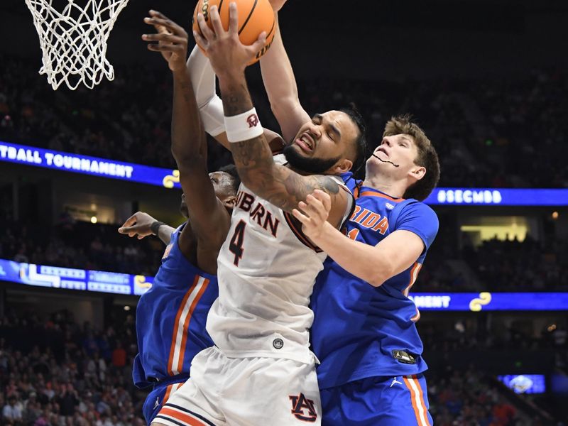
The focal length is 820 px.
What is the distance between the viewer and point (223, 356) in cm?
337

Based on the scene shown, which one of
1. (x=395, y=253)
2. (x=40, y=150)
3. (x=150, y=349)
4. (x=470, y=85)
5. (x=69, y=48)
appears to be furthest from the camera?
(x=470, y=85)

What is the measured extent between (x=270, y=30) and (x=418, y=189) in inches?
51.4

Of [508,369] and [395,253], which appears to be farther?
[508,369]

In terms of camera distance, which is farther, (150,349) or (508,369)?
(508,369)

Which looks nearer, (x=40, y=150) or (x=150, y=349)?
(x=150, y=349)

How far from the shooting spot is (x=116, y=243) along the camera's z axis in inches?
820

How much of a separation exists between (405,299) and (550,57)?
2607 cm

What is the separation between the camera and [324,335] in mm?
3432

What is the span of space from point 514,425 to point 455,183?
8191 mm

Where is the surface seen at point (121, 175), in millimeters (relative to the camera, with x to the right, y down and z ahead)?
(-4089, -935, 20562)

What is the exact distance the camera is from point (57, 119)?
2023cm

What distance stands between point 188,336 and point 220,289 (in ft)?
1.65

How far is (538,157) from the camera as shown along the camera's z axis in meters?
24.7

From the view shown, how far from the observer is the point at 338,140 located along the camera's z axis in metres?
3.50

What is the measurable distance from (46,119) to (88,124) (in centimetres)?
156

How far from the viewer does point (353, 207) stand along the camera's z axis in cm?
349

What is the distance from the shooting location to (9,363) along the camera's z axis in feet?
46.7

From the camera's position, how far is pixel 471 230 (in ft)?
87.2

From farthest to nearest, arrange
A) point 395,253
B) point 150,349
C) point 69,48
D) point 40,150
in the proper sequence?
point 40,150 → point 69,48 → point 150,349 → point 395,253

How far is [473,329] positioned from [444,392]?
6.08 metres

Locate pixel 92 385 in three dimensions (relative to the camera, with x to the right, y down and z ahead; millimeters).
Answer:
(-3507, 3168, 15016)

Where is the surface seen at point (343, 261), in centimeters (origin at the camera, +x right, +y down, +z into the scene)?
(22, 18, 305)
